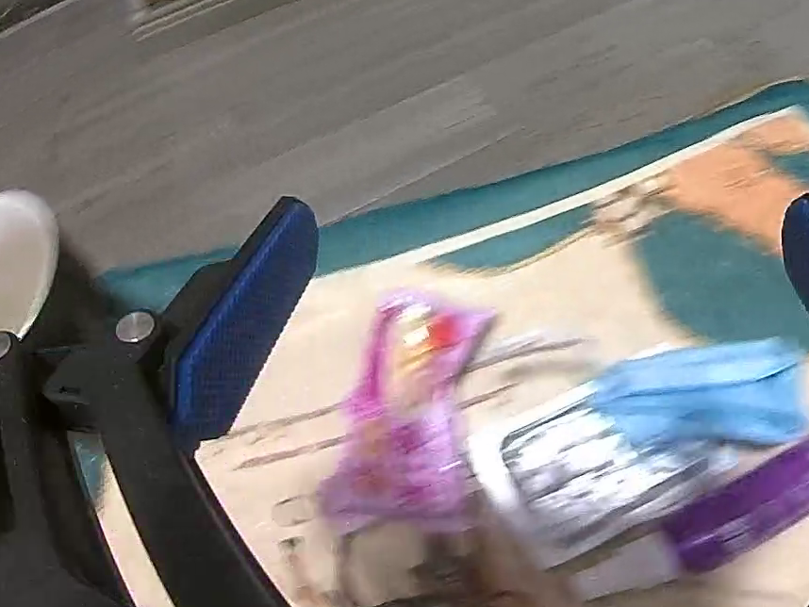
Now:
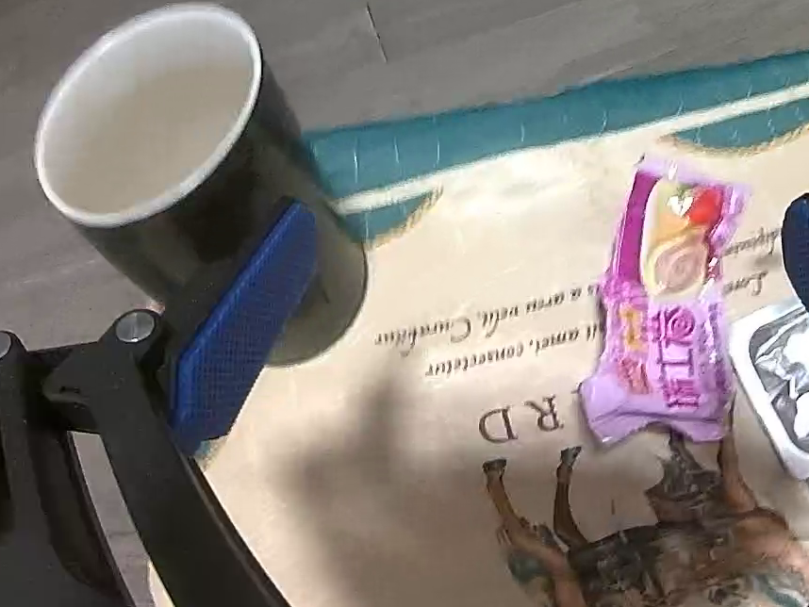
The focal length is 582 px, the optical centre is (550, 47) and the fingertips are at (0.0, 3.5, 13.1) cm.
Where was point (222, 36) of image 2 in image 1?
[27, 222]
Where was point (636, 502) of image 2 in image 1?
[401, 578]
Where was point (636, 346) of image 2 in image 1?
[373, 455]
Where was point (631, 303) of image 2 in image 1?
[369, 419]
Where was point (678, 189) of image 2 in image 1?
[416, 320]
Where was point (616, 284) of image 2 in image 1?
[356, 403]
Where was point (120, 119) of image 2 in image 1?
out of view
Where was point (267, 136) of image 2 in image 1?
[73, 294]
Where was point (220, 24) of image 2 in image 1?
[24, 213]
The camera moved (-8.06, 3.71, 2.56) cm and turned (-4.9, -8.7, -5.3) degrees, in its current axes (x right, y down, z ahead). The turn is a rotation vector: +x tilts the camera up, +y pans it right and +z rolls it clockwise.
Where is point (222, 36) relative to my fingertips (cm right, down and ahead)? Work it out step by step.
Match in image 1: (27, 222)
Lens distortion: too large to triangulate
Depth by eye ≈ 15.1 cm
Right of the camera ≈ -9.6 cm
Down from the camera ≈ -0.3 cm
From the fingertips = (right, down, depth) - fingertips = (-9.6, -0.3, 15.1) - (0.0, 3.5, 13.1) = (-9.6, -3.8, 2.0) cm
If I closed now, would that point be between the fingertips? no
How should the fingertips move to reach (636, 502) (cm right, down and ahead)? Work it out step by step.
Match in image 1: (401, 578)
Lens distortion: too large to triangulate
Depth by eye ≈ 14.7 cm
Right of the camera ≈ 2.9 cm
Down from the camera ≈ 15.1 cm
From the fingertips = (right, down, depth) - fingertips = (2.9, 15.1, 14.7) - (0.0, 3.5, 13.1) = (2.9, 11.6, 1.6) cm
If I closed now, would that point be between the fingertips? no
